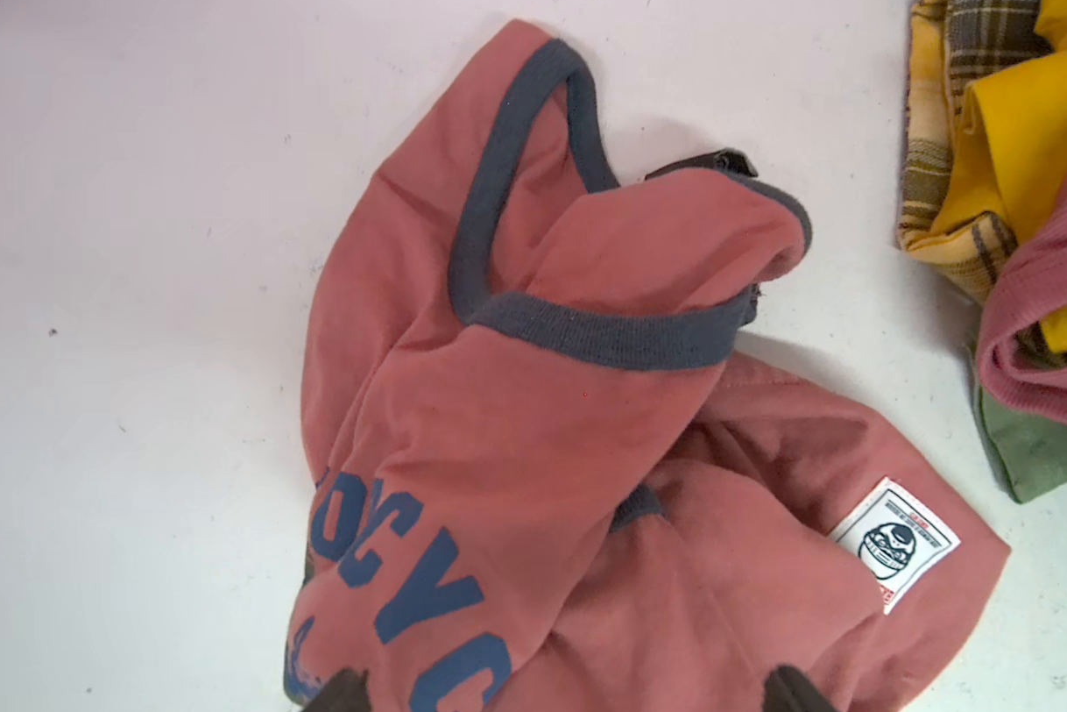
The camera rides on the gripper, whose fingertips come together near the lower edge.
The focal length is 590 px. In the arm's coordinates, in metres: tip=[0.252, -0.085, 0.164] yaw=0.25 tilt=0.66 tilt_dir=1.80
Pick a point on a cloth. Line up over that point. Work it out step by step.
Cloth: pixel (538, 417)
Where the gripper would land: (553, 625)
Offset right in the image ≈ -0.004 m
Offset up in the image ≈ 0.054 m
Image right, in the arm's axes = (cos(yaw), sin(yaw)) = (cos(0.25), sin(0.25)) = (0.969, 0.247)
Image up, in the arm's axes = (-sin(yaw), cos(yaw)) = (-0.247, 0.969)
Move = offset right · image right + offset up · image up = -0.004 · (0.969, 0.247) + 0.054 · (-0.247, 0.969) = (-0.017, 0.051) m
New position = tip + move = (0.252, -0.085) + (-0.017, 0.051) = (0.235, -0.034) m
Distance to move = √((-0.017)² + 0.051²) = 0.054 m
Lined up to begin with (within 0.02 m)? 0.054 ≥ 0.02, so no
